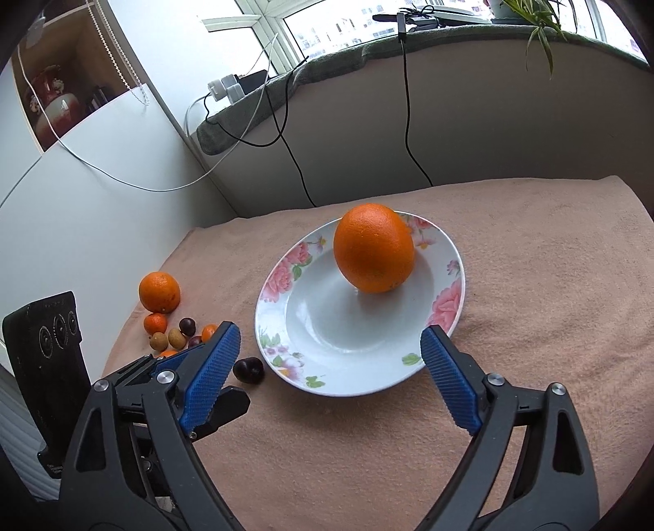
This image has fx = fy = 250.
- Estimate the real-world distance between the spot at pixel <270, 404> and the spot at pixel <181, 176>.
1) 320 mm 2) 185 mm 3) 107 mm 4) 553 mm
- 4
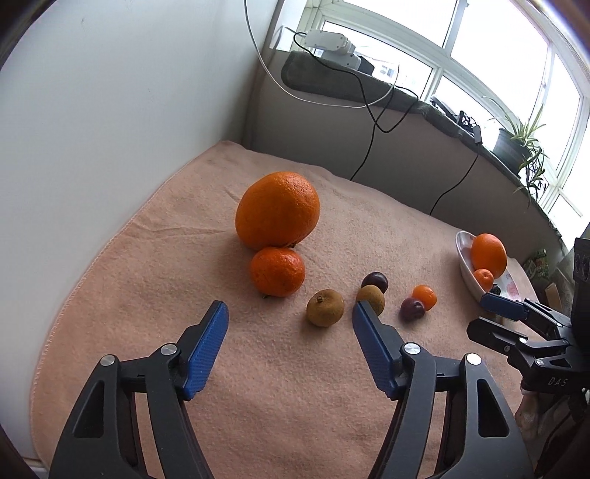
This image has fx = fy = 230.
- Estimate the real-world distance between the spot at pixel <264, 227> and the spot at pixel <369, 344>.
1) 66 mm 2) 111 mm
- 2
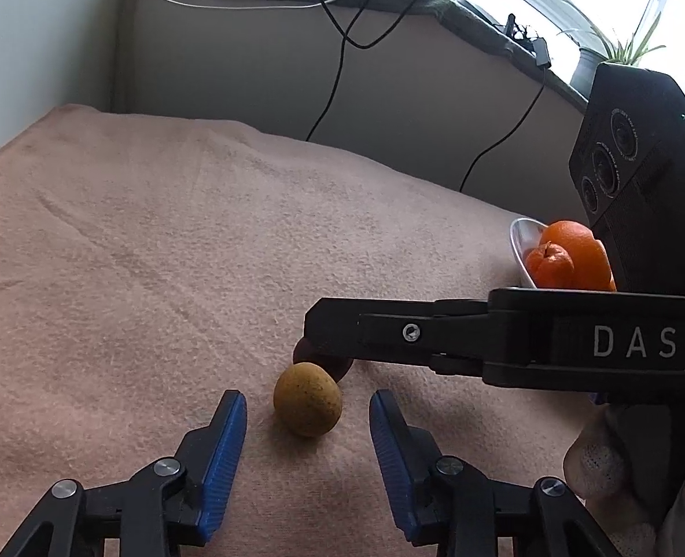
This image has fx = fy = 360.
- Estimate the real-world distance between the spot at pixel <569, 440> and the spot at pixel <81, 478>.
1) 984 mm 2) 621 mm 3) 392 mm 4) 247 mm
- 4
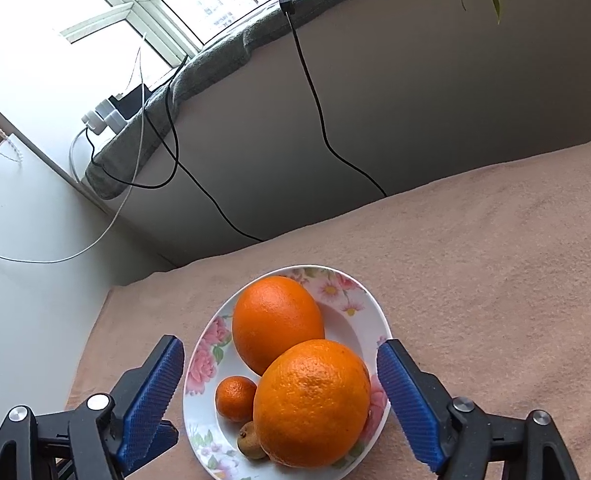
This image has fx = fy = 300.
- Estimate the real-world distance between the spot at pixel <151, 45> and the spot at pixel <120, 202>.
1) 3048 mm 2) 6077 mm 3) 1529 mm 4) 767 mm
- 4
